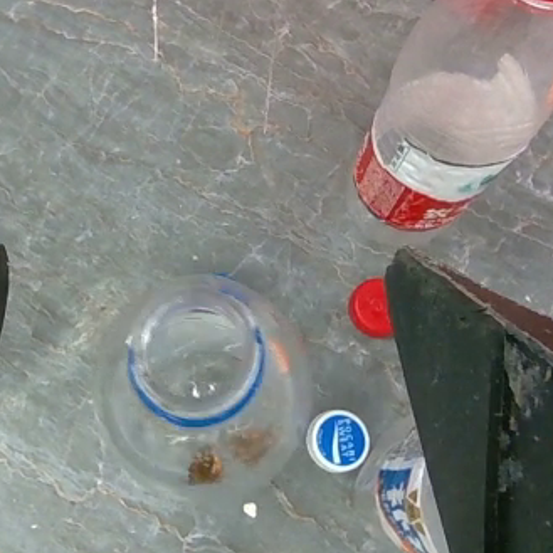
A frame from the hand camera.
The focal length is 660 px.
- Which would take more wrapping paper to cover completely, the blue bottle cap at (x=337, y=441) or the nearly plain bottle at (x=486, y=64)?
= the nearly plain bottle
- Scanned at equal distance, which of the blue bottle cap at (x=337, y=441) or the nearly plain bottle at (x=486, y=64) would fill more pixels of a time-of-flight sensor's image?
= the nearly plain bottle
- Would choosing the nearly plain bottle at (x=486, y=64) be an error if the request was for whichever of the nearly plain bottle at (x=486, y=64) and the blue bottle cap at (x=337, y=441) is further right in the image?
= no
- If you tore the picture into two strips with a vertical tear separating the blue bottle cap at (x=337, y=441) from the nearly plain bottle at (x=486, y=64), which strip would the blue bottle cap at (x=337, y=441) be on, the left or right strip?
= left
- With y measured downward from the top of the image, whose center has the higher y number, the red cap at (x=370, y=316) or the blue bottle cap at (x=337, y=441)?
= the blue bottle cap
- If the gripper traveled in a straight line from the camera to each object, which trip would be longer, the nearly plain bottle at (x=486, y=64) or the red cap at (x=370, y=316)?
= the red cap
